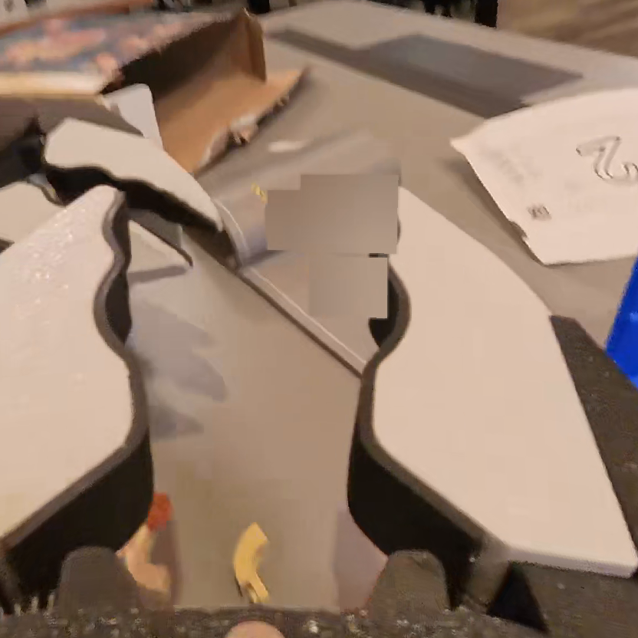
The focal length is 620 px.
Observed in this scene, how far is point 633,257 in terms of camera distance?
1.153 ft

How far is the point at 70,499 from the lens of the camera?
6.6 cm

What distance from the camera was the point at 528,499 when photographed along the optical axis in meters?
0.073

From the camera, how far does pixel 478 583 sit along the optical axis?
71 mm

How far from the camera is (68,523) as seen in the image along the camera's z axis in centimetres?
6.7

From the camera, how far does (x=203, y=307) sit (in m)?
0.348

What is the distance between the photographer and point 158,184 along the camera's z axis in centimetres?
22.1

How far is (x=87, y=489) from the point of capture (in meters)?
0.067

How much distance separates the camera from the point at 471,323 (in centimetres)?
9.4
